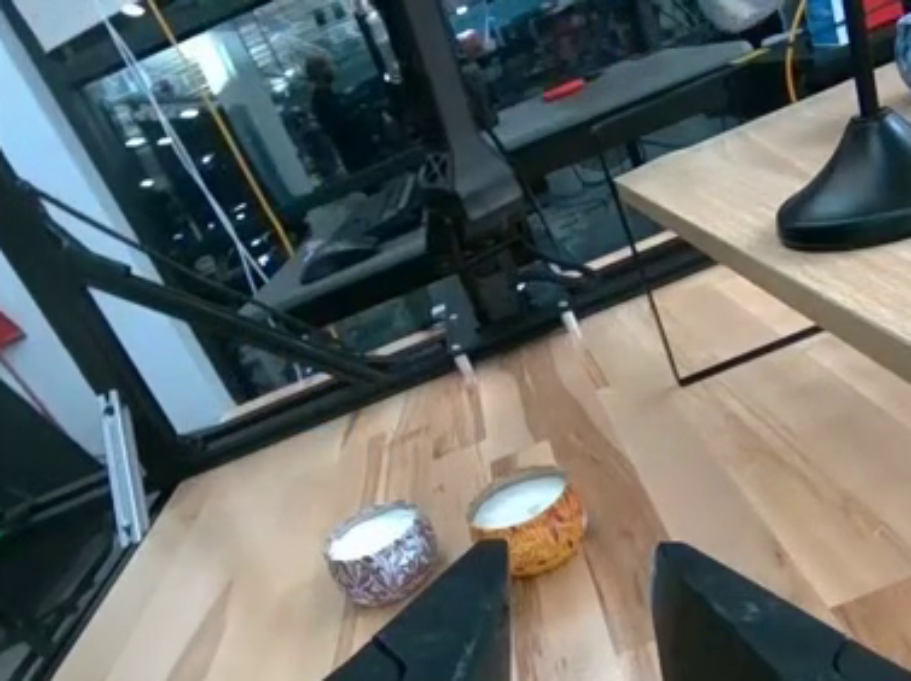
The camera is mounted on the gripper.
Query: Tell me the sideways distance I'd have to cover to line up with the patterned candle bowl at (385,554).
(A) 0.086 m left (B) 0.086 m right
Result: A
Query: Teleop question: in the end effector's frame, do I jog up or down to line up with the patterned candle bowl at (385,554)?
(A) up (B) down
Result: B
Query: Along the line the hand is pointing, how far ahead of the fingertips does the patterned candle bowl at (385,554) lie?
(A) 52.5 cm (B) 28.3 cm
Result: B
